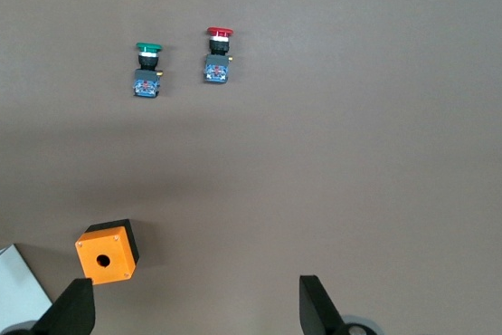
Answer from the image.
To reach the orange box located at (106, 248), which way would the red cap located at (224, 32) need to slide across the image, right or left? left
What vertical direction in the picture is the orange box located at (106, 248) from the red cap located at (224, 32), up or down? down
